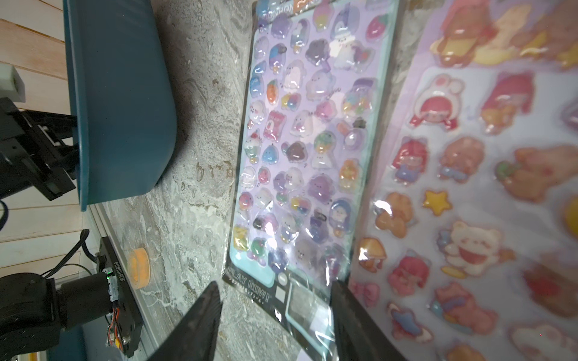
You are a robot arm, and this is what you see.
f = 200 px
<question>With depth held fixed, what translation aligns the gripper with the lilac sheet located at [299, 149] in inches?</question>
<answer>Right: 0.5 in; up: 1.9 in.</answer>
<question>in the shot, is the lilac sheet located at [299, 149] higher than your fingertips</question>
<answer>Yep.</answer>
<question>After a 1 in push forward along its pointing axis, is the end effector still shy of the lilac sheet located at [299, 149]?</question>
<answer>Yep.</answer>
